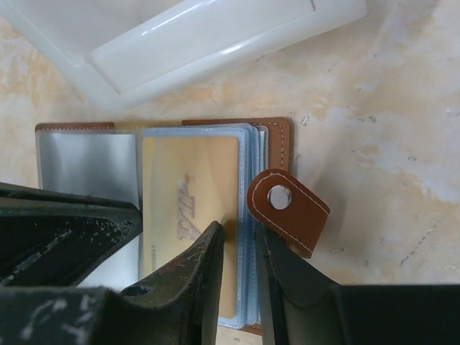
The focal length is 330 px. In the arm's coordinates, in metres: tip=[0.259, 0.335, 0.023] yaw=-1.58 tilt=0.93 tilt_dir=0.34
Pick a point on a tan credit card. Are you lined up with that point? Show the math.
Tan credit card: pixel (190, 163)
Spot straight below the gripper: (241, 227)
Gap right in the picture ≈ -0.027 m
Gap up in the picture ≈ 0.030 m
Picture right, in the arm's axes = (cos(yaw), sin(yaw)) = (cos(-1.58), sin(-1.58)) = (-0.009, -1.000)
Picture up, in the arm's axes = (-sin(yaw), cos(yaw)) = (1.000, -0.009)
Move = gap right × picture right + gap up × picture up = -0.027 × (-0.009, -1.000) + 0.030 × (1.000, -0.009) = (0.030, 0.027) m
Goal = tip + move = (0.259, 0.335) + (0.030, 0.027) = (0.289, 0.362) m
Distance to move = √(0.030² + 0.027²) = 0.040 m
Lined up (within 0.02 m)? 0.040 ≥ 0.02, so no
